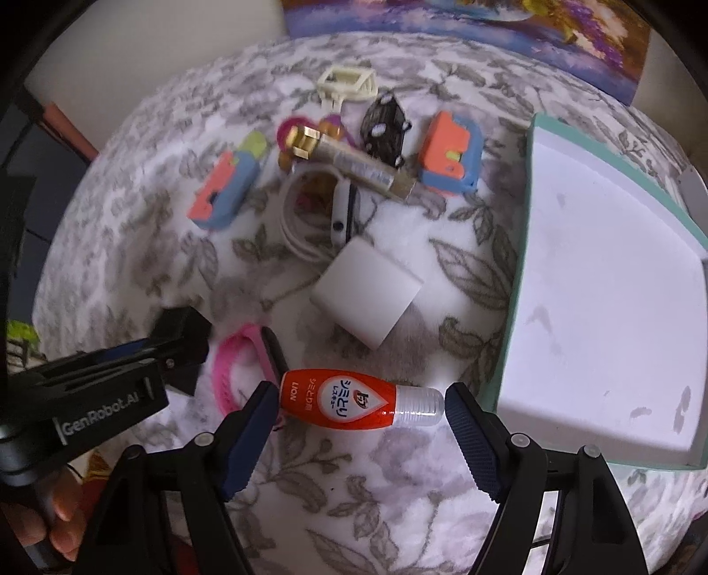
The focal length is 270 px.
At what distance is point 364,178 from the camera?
0.472ft

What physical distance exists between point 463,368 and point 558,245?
105 millimetres

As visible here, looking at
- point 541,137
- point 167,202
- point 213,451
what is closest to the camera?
point 213,451

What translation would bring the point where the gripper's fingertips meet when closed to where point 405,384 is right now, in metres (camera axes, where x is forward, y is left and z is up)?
(0.012, -0.024, -0.003)

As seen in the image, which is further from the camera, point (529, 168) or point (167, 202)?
point (167, 202)

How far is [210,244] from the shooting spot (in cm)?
18.4

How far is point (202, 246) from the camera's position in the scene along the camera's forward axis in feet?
0.608

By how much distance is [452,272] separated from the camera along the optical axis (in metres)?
0.151

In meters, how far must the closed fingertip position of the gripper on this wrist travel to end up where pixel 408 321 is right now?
0.045

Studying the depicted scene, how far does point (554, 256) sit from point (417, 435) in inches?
5.48

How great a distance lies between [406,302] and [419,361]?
3.7 centimetres

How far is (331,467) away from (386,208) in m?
0.162

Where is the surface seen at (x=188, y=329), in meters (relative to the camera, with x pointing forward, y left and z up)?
(0.136, 0.100, -0.010)

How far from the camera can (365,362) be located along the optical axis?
0.147 m

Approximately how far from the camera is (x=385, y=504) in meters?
0.125

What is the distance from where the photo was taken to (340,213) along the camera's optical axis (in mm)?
132

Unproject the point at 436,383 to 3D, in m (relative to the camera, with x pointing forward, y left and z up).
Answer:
(0.139, -0.041, -0.038)

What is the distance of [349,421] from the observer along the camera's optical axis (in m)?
0.111

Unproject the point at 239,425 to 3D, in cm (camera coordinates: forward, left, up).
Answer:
(7.7, 3.9, -3.7)

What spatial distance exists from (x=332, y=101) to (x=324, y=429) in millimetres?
261

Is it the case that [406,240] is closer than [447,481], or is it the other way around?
[447,481]

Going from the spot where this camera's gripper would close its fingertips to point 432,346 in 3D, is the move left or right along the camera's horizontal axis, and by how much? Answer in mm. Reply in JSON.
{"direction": "right", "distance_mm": 39}

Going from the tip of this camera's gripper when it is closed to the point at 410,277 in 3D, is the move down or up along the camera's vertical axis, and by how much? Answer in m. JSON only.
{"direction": "up", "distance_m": 0.053}

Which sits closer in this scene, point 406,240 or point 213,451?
point 213,451

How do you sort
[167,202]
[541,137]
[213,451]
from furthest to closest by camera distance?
[167,202] → [541,137] → [213,451]

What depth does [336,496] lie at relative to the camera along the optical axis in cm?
13.0

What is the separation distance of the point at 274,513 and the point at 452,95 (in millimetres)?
366
